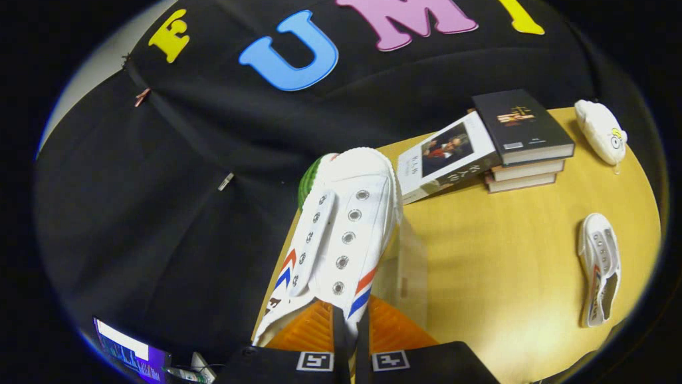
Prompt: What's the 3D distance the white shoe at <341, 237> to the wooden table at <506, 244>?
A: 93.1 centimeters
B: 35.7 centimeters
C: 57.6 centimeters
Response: B

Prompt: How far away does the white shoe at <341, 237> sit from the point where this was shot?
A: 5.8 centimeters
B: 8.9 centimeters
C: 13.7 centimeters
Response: C

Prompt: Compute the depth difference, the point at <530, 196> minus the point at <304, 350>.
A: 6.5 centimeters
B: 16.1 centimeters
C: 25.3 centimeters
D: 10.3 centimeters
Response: C

